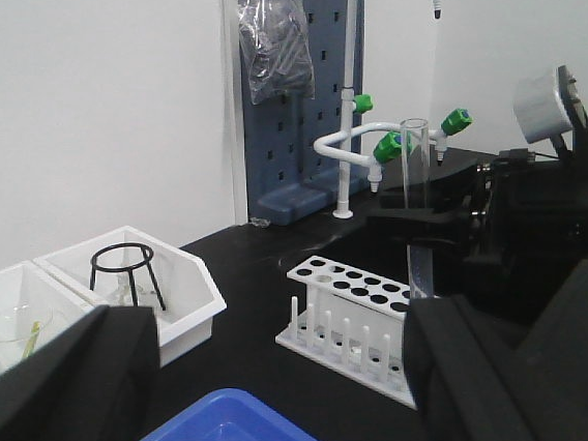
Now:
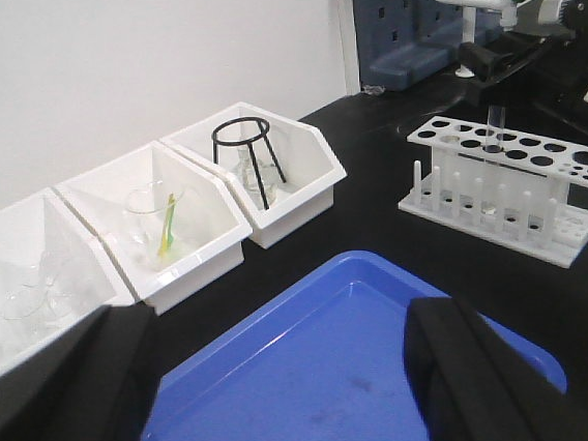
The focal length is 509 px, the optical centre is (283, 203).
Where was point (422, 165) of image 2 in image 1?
[299, 301]
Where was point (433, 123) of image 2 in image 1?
[311, 262]
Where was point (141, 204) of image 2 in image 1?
[1, 331]
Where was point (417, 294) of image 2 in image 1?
[284, 436]
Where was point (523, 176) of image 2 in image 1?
[384, 319]
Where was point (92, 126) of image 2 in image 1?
out of view
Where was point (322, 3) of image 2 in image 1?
[216, 141]
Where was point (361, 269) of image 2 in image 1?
[232, 409]
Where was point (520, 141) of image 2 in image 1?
[383, 286]
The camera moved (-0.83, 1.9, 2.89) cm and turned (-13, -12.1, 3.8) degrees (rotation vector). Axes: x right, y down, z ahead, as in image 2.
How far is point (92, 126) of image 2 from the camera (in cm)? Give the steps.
Same point in image 1: out of view, so can't triangulate
Depth ≈ 75.9 cm
